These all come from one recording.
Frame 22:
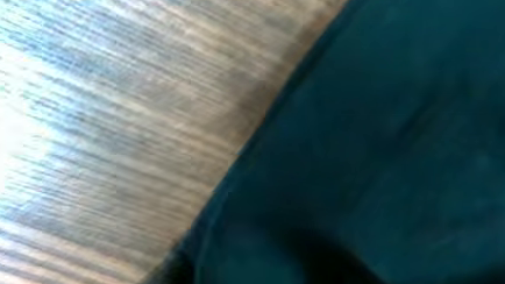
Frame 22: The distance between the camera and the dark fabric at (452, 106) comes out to 0.085 metres.
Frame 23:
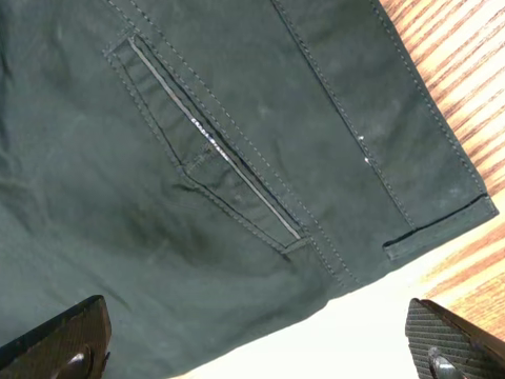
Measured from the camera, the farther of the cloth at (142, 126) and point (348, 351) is point (348, 351).
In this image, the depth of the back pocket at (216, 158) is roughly 0.178 metres.
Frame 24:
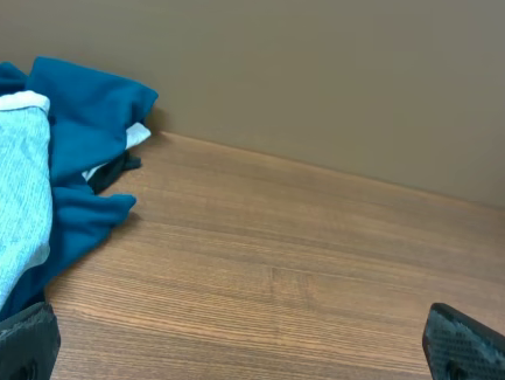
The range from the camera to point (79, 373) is 0.245 metres.
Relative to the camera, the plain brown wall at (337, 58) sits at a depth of 0.549 metres.
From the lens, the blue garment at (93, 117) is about 0.490 metres away.
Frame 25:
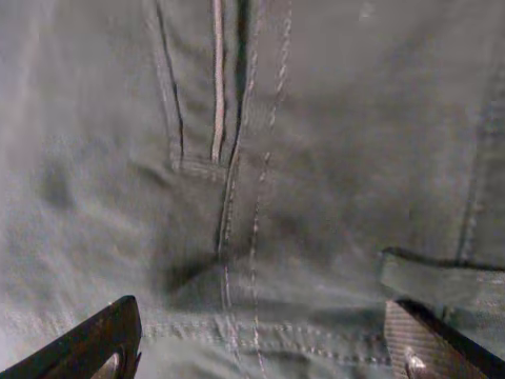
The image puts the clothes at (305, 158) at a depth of 0.099 metres.
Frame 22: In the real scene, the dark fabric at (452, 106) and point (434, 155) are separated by 0.012 metres, point to point.
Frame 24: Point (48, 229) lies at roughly 0.287 metres from the camera.
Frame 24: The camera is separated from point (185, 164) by 0.527 metres.
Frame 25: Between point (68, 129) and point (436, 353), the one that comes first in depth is point (436, 353).
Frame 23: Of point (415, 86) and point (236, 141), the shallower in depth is point (415, 86).
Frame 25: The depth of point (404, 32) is 0.080 metres.
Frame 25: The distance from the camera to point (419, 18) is 0.078 metres.
